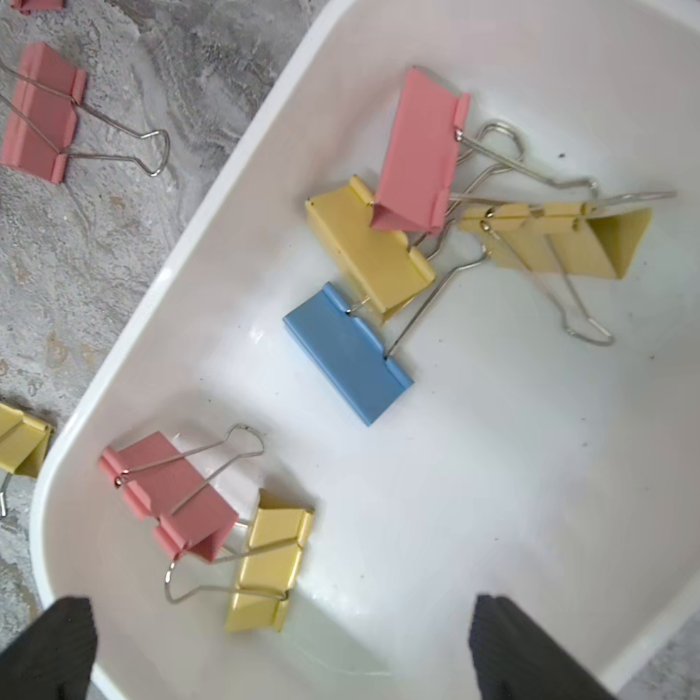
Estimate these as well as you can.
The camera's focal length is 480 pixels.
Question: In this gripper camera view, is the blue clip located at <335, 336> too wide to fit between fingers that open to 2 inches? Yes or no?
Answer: No

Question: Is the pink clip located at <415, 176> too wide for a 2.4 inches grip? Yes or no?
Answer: No

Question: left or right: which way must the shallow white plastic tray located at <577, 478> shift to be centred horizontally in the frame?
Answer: left

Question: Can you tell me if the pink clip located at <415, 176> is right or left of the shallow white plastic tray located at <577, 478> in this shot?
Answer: left

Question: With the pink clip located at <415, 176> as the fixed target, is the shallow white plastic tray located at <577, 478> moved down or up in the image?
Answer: up

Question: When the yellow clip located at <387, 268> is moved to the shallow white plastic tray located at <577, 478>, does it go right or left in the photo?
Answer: right

